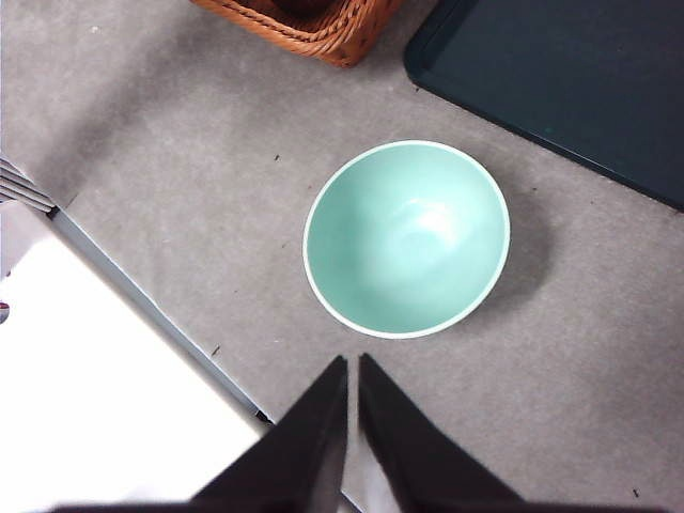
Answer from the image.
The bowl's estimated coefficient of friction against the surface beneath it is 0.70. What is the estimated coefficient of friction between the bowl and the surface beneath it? It is 0.70.
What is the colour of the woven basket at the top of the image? The woven basket is orange-brown.
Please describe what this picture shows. The picture shows an empty pale teal bowl on a mottled grey-brown surface, with part of a woven basket and a dark tray at the top, a white object at the left, and dark gripper fingers at the bottom.
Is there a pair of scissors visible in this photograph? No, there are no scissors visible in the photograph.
Which is nearest the camera out of the teal bowl located at 406,237 and point 92,369? The teal bowl located at 406,237 is the nearer one.
